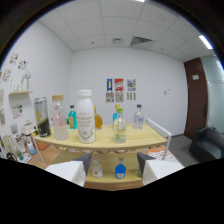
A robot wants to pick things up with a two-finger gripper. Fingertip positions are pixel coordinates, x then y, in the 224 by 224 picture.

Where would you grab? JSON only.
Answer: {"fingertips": [[91, 166], [101, 164]]}

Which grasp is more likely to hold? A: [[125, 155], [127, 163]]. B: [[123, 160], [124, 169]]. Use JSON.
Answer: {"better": "B", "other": "misses"}

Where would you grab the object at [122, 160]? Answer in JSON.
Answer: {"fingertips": [[113, 165], [128, 164]]}

